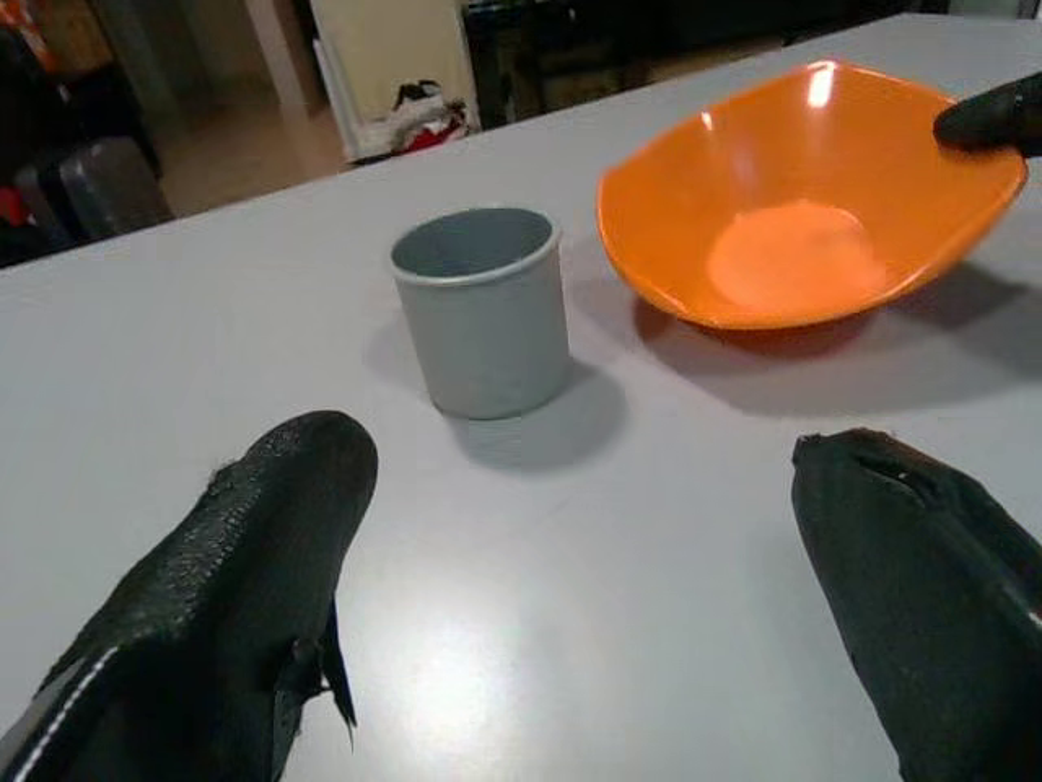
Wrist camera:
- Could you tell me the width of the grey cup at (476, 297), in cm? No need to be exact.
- 7 cm
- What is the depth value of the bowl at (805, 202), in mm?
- 389 mm
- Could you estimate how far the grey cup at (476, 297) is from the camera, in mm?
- 268 mm
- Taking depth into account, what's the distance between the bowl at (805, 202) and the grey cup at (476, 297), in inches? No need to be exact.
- 9 in
